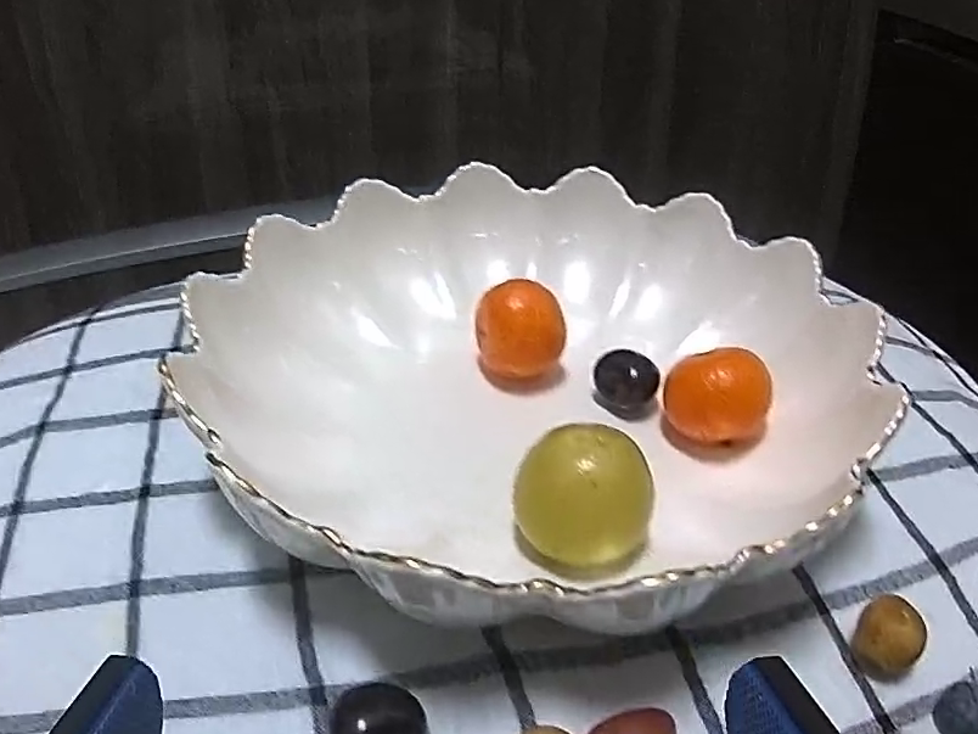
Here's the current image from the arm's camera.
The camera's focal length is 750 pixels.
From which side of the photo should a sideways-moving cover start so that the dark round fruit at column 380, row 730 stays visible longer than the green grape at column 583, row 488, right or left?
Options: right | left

right

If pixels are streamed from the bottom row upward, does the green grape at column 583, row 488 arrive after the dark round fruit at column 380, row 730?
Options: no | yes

yes

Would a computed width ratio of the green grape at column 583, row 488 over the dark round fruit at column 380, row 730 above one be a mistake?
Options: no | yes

no

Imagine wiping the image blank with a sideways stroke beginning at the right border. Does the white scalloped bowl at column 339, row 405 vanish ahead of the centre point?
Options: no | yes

no

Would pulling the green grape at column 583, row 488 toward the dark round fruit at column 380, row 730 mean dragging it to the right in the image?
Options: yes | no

no

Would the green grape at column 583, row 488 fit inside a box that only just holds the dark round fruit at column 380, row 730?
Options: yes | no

no

